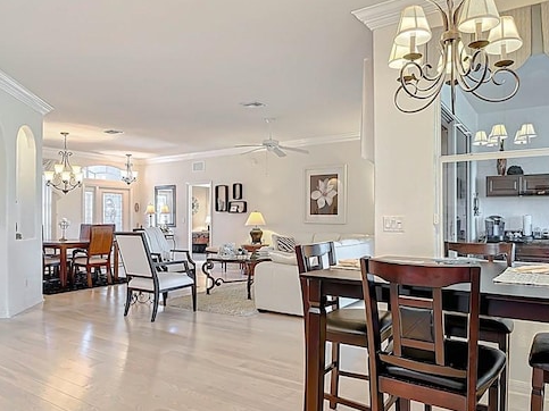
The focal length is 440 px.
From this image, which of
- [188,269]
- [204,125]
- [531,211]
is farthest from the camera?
[204,125]

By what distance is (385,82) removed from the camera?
3.20m

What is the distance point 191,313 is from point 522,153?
13.0 feet

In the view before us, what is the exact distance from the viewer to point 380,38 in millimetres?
3256

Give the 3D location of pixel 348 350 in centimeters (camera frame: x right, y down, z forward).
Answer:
(66, 129, 381)

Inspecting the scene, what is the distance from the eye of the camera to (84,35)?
3.79 m

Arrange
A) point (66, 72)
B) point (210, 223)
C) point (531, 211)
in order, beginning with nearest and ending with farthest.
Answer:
point (531, 211) → point (66, 72) → point (210, 223)

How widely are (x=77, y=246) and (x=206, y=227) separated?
6.96m

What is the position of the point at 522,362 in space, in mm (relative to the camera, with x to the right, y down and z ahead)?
(1612, 1024, 2707)

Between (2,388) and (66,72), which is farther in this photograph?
(66,72)

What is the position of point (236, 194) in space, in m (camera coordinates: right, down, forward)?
(-0.82, -0.24, 9.72)

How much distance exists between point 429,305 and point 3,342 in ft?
13.4

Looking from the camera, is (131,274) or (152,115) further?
(152,115)

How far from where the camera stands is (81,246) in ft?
23.5

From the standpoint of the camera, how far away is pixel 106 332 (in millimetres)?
4471

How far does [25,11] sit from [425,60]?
9.73ft

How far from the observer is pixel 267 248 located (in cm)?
829

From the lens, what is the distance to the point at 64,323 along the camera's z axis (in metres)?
4.85

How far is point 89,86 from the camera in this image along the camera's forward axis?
5250 millimetres

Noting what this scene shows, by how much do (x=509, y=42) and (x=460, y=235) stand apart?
60.3 inches

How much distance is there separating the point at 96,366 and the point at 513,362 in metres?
3.03

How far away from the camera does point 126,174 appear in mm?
10842

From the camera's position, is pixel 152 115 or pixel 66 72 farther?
pixel 152 115
